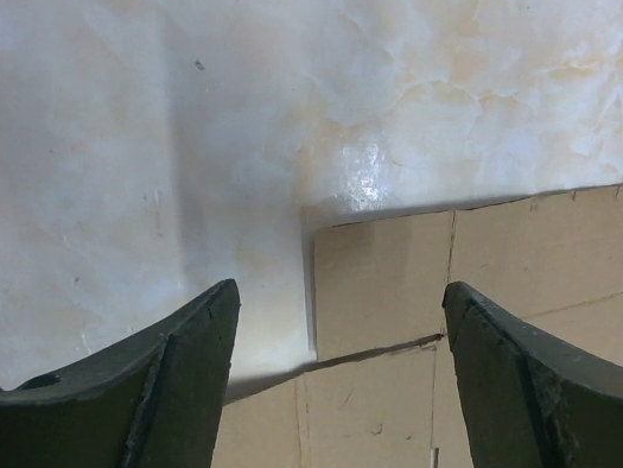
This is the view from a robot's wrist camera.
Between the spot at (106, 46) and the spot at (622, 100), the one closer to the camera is the spot at (106, 46).
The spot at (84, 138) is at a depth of six inches.
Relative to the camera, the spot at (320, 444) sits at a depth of eight inches.
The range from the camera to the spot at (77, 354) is six inches.
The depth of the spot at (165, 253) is six inches.
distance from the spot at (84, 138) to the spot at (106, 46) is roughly one inch
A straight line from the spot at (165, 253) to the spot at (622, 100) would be eight inches long.
